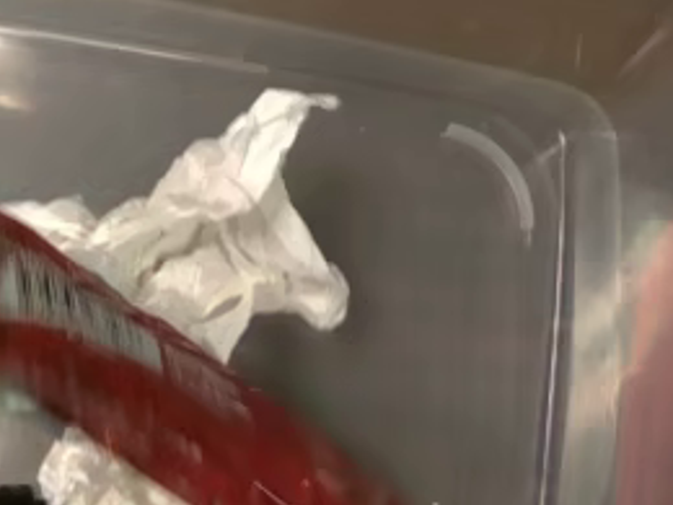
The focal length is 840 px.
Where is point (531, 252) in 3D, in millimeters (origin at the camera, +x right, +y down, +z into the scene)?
(56, 0, 241)

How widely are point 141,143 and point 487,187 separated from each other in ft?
0.328

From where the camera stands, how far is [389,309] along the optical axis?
23.5 cm

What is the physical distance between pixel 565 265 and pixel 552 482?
61 mm

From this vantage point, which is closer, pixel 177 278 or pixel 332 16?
pixel 177 278

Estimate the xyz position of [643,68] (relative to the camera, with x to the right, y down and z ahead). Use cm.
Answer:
(7.9, -4.7, 21.2)

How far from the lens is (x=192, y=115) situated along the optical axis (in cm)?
24.1

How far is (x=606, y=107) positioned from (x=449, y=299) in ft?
0.242

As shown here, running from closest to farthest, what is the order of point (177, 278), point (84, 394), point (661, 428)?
point (84, 394) < point (177, 278) < point (661, 428)

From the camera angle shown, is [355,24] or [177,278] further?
[355,24]

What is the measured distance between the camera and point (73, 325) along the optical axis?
0.597ft

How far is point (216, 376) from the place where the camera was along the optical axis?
19.0cm

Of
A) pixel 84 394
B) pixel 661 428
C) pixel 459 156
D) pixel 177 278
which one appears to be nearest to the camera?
pixel 84 394

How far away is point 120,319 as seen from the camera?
0.187 m

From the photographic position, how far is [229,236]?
20.0 centimetres

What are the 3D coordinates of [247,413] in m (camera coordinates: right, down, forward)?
(-0.019, 0.035, 0.187)

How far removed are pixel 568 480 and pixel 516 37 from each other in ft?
0.394

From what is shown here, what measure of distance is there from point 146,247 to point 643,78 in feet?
0.434

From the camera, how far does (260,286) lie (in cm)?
20.4

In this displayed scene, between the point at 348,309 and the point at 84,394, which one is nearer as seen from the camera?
the point at 84,394

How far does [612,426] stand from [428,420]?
0.051 m

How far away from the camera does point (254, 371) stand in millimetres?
229

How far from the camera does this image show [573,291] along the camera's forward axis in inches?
9.36
